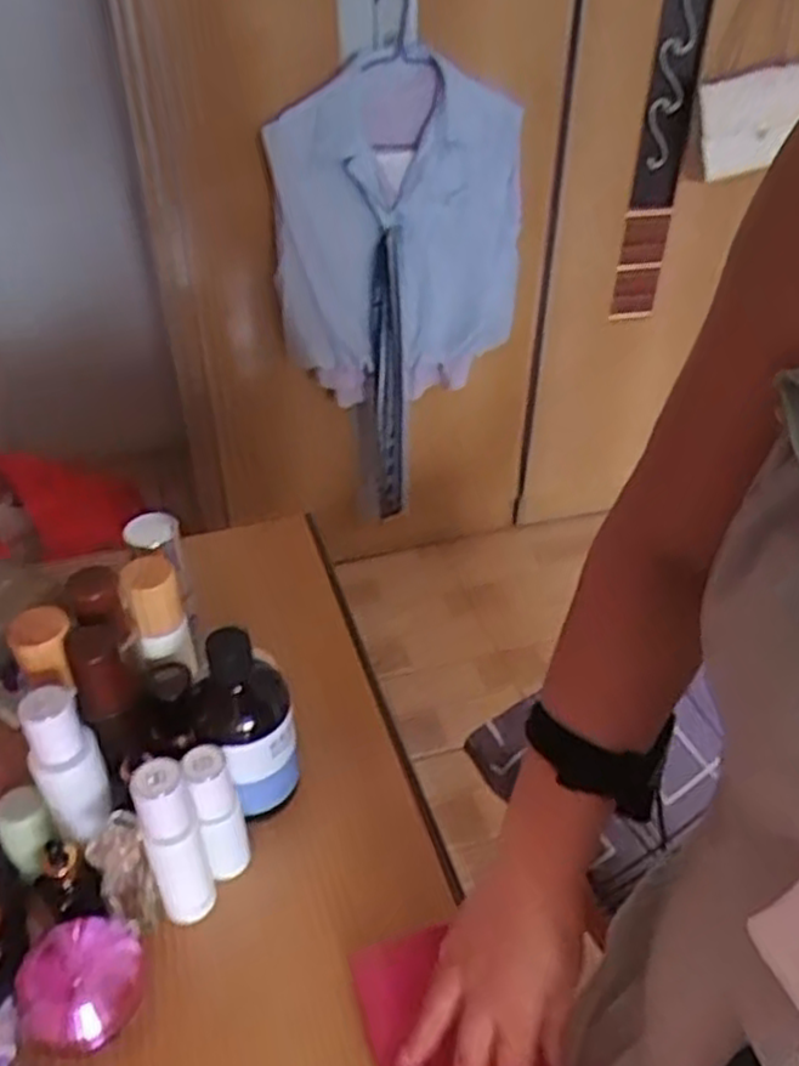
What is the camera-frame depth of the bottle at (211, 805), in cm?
58.3
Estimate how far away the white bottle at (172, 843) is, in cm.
54.8
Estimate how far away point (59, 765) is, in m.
0.537
